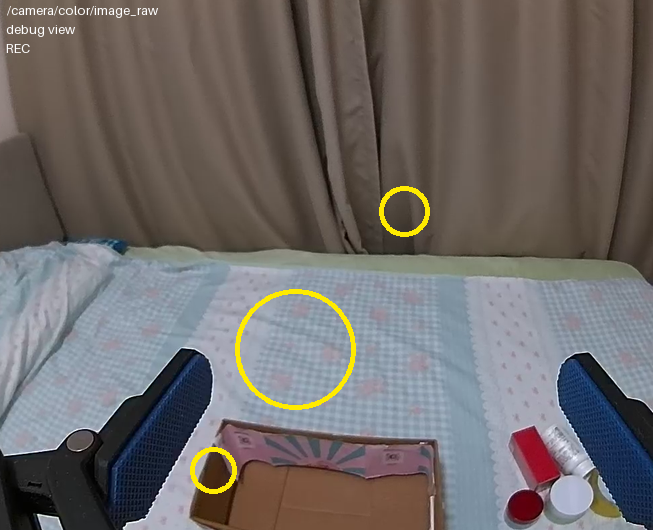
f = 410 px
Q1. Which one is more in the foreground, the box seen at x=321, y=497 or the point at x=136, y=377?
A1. The box seen at x=321, y=497 is closer to the camera.

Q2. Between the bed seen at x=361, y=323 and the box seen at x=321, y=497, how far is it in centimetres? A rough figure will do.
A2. Approximately 39 cm.

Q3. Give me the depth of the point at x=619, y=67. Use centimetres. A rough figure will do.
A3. Around 67 cm.

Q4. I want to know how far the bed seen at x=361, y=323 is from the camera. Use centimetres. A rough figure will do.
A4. 84 cm or so.

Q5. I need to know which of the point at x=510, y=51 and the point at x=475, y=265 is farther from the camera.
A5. That would be the point at x=475, y=265.

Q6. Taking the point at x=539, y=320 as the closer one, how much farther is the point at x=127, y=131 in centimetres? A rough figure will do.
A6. Looks like 29 cm.

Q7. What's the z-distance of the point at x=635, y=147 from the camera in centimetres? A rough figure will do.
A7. About 78 cm.

